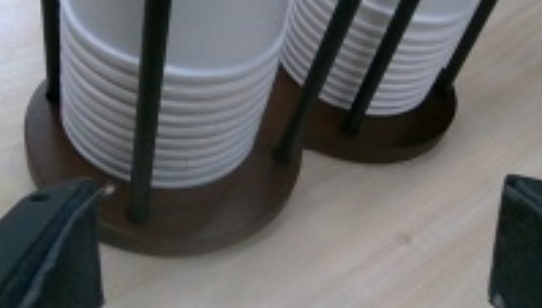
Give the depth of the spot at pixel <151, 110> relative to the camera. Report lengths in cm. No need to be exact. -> Roughly 16 centimetres from the viewpoint.
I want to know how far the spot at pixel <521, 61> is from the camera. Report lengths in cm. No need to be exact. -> 36 centimetres.
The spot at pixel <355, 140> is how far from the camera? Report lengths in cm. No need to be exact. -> Roughly 25 centimetres from the viewpoint.
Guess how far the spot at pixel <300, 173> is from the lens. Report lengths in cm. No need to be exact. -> About 25 centimetres.
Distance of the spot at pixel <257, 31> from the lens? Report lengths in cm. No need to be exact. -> About 18 centimetres from the camera.
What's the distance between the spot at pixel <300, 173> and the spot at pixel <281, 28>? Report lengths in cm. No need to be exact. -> It's about 7 centimetres.
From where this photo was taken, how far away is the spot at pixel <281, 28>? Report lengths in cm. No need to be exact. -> Its depth is about 19 centimetres.
